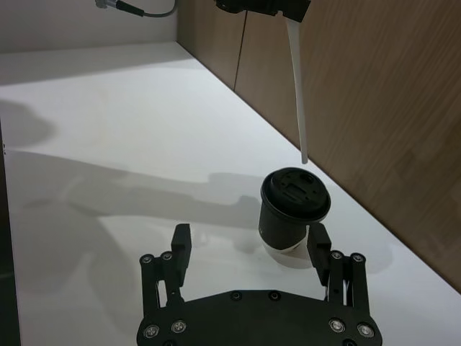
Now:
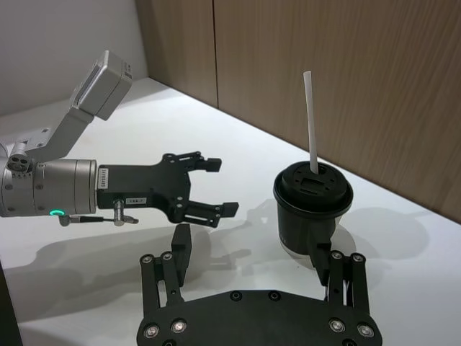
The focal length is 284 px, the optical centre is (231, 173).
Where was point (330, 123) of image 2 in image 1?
[330, 134]
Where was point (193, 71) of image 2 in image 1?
[218, 49]
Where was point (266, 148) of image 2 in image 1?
[267, 142]
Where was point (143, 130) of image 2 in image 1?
[158, 97]
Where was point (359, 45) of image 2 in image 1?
[373, 69]
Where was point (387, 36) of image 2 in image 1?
[400, 68]
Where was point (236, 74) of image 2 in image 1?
[257, 63]
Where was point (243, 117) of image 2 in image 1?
[255, 106]
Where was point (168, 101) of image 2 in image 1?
[188, 73]
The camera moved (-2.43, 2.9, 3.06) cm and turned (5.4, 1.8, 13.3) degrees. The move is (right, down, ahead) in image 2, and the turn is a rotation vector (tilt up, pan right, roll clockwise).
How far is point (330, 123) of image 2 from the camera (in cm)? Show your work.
In image 1: (330, 134)
Lens distortion: small
With the camera's turn undone = (330, 134) rotated by (-5.4, -1.8, -13.3) degrees = (311, 141)
Disparity in x = 311 - 330 = -19 px
Pixels from centre = 311 - 231 = 80 px
Depth = (focal length * move right - pixels from centre * move ahead) / disparity = (284 * (-2.43) - 80 * 3.06) / (-19) = (-690.12 - 244.8) / (-19) = -934.92 / (-19) = 49.2 cm
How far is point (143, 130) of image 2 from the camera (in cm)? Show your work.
In image 1: (158, 97)
Lens distortion: small
With the camera's turn undone = (158, 97) rotated by (-5.4, -1.8, -13.3) degrees = (137, 144)
Disparity in y = 144 - 130 = 14 px
Pixels from centre = 144 - 173 = -29 px
Depth = (focal length * move down - pixels from centre * move ahead) / disparity = (284 * 2.9 - (-29) * 3.06) / 14 = (823.6 - (-88.74)) / 14 = 912.34 / 14 = 65.2 cm
